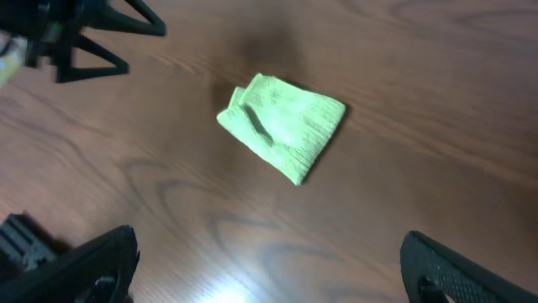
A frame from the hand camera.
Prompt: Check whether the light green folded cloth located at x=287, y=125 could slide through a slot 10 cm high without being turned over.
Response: yes

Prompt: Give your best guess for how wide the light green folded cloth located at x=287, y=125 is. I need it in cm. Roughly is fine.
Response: 16 cm

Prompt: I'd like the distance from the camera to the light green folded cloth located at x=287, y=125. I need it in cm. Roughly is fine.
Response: 39 cm

